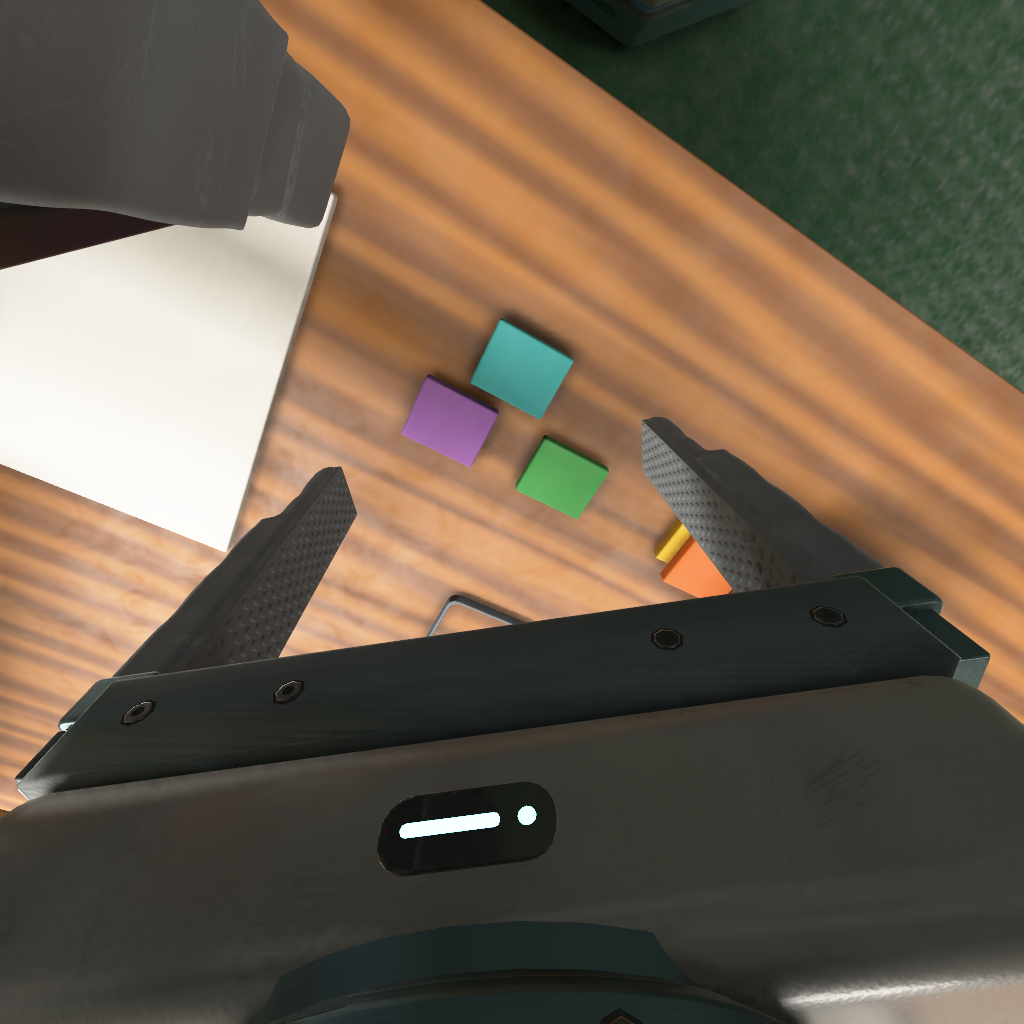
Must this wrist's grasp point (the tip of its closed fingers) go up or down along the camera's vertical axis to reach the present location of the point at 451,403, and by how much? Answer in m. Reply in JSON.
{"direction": "up", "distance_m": 0.062}

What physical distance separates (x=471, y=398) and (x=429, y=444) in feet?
0.16

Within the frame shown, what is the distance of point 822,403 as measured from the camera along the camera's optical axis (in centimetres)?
36.6

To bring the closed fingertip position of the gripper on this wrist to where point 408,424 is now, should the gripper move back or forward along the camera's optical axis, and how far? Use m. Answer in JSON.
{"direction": "forward", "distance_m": 0.154}

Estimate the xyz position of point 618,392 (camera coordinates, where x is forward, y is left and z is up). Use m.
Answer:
(0.362, -0.081, 0.091)

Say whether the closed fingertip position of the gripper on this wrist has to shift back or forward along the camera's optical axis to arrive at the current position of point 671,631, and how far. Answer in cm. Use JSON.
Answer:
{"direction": "back", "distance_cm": 13.5}

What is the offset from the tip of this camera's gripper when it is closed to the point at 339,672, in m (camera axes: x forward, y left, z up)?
(-0.132, 0.020, -0.045)

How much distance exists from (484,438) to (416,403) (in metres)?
0.06

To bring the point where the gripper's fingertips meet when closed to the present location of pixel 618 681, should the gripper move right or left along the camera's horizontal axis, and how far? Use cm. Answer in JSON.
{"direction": "right", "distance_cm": 2.2}

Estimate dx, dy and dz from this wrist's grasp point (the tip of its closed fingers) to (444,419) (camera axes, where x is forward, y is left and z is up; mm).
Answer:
(152, 43, 51)

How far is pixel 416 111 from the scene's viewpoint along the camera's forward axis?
0.28m

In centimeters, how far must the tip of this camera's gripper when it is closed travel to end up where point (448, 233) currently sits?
20.0

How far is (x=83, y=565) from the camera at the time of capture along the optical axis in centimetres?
43.3

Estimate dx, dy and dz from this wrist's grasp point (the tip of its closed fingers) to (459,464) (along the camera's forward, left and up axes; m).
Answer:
(0.181, 0.035, 0.020)

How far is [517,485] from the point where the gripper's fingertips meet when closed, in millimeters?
178

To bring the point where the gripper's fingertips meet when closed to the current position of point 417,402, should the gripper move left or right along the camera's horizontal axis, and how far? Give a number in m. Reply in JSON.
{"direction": "left", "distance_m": 0.063}

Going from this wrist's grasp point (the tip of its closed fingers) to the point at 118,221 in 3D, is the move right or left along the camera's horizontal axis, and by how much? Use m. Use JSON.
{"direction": "left", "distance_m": 0.118}

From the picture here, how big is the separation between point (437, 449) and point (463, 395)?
47 mm

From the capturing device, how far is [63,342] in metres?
0.34

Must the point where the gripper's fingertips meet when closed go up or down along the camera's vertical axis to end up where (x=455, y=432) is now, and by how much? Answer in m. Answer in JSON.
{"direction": "up", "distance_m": 0.042}
